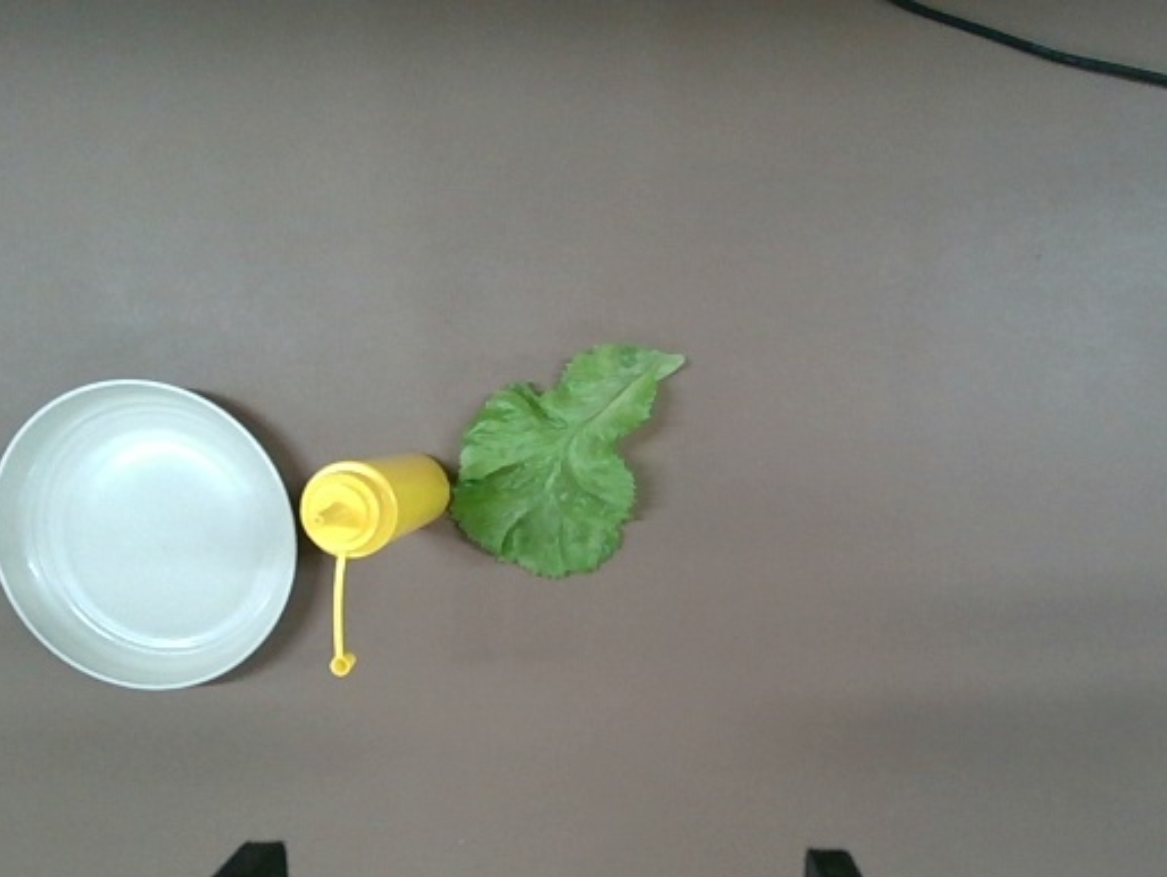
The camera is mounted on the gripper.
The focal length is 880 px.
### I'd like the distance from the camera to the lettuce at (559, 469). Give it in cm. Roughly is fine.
54 centimetres

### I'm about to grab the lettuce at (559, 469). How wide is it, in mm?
103 millimetres

